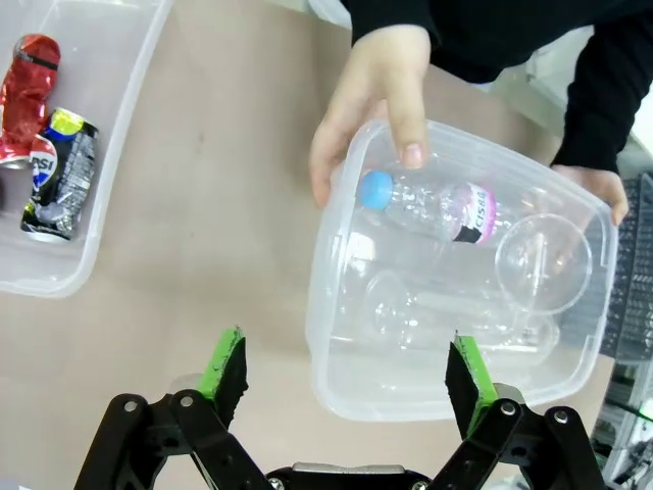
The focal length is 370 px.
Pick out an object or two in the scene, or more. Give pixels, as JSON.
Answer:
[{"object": "bottles", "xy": [429, 204]}]

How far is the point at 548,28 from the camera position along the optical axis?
34.7 centimetres

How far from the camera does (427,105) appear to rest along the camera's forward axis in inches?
16.50

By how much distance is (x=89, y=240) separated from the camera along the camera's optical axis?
0.303 meters

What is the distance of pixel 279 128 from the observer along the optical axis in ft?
1.184

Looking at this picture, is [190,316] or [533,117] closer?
[190,316]

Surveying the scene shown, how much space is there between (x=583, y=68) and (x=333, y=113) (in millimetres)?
395

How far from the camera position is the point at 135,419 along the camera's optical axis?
84 mm

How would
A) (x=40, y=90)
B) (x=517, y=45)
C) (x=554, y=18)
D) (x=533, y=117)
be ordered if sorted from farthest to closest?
(x=533, y=117), (x=517, y=45), (x=554, y=18), (x=40, y=90)

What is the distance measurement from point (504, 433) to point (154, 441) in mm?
97

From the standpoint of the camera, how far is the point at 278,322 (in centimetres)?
37.1

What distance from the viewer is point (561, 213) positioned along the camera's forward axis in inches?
12.54

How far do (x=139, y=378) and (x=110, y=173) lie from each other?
204 millimetres

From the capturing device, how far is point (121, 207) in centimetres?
31.3

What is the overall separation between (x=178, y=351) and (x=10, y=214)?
0.741 ft

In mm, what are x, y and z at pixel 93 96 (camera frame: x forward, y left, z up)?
(294, 231, 153)

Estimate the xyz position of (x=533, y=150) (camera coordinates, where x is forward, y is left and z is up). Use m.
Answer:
(0.491, -0.316, 0.152)

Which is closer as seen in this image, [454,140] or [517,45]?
[454,140]
